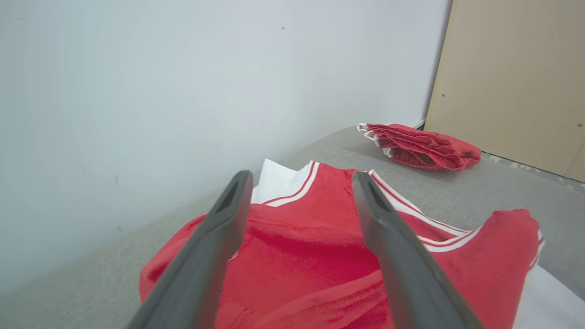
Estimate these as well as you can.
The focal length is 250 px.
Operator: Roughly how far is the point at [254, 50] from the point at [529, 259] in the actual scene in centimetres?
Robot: About 50.3 centimeters.
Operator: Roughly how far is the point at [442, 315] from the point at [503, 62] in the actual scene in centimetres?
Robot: About 134.2 centimeters.
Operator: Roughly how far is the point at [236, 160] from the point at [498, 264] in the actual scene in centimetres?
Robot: About 47.2 centimeters.
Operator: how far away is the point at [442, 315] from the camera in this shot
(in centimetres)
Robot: About 5.5 centimeters.
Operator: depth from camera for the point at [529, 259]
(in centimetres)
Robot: About 20.2 centimeters.
